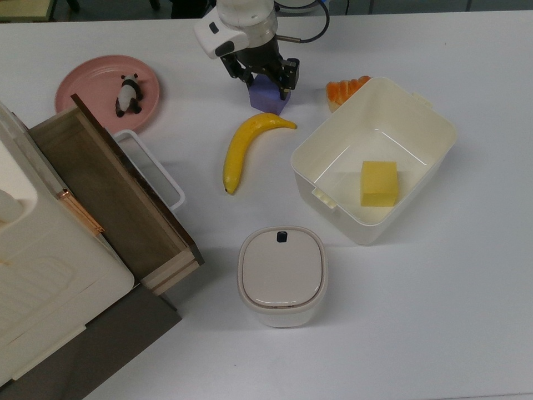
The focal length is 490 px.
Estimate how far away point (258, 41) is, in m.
0.783
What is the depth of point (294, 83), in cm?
90.1
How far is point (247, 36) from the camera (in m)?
0.767
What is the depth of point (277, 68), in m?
0.873
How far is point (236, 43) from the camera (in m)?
0.771
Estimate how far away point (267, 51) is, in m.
0.821
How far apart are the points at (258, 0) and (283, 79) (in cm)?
21.2
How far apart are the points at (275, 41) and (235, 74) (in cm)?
13.4
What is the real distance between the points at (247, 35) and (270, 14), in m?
0.049
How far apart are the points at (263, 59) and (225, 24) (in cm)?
9.1
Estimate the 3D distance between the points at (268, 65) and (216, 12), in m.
0.133
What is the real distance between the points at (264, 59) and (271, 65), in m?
0.042
